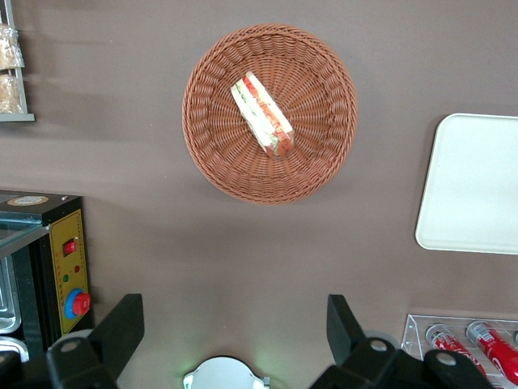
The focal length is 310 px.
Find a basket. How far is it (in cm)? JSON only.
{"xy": [303, 74], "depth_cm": 54.6}
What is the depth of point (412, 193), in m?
0.61
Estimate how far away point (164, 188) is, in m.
0.62
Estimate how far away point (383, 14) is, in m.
0.53
